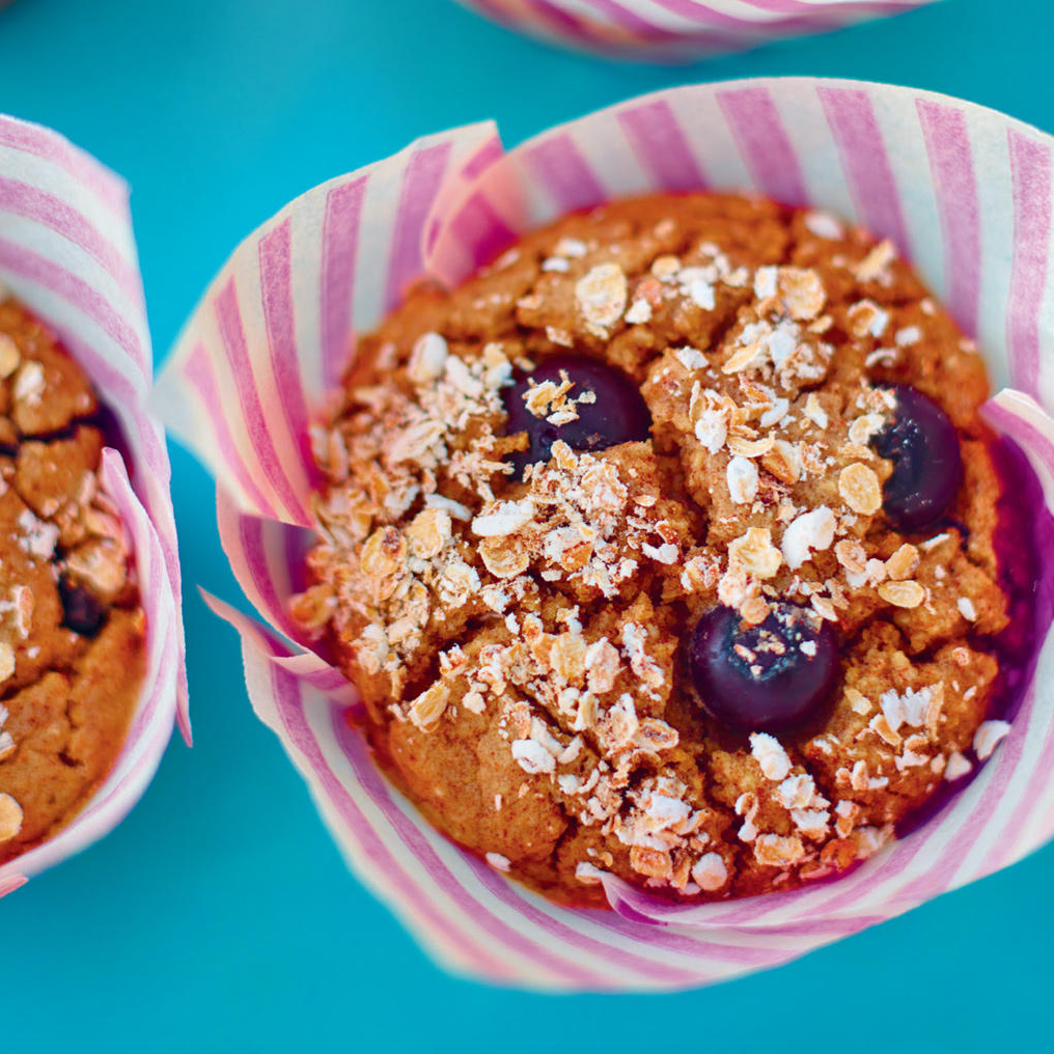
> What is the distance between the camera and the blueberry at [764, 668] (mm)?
Somewhere near 185mm.
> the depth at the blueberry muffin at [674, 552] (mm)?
Estimated at 190mm.
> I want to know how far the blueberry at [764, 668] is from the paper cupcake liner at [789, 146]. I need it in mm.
Estimated: 50mm.
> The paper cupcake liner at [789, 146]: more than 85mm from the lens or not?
yes
